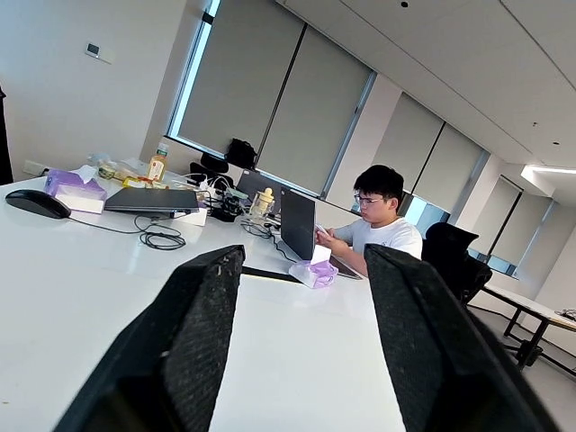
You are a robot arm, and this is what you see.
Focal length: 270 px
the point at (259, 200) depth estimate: 127 cm
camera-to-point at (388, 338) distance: 8 cm
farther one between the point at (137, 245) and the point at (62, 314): the point at (137, 245)
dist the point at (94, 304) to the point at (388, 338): 40 cm
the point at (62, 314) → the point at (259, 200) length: 100 cm
